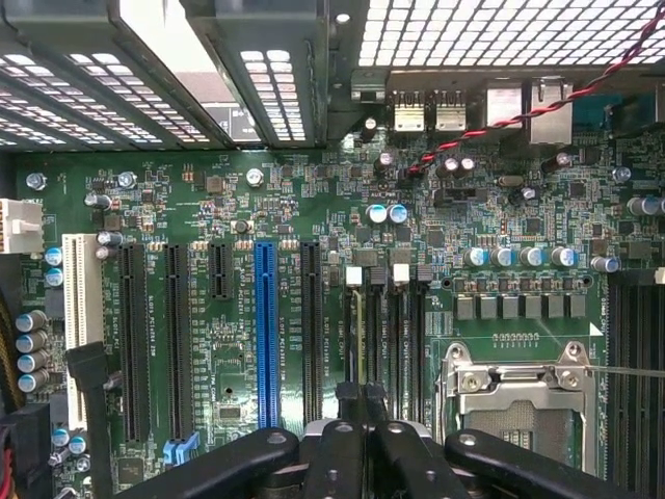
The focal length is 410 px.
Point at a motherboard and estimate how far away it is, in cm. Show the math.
Position in the image: (243, 281)
Endpoints: (35, 323), (607, 301)
Size in pixels = sqrt((607 - 35)**2 + (323 - 301)**2) = 572 px
Physical size ~ 26.9 cm
Distance = focal length * physical size / size in pixels = 410 * 26.9 / 572 = 19.3 cm
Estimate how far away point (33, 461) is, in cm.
17.9
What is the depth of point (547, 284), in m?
0.19
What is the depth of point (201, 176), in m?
0.19
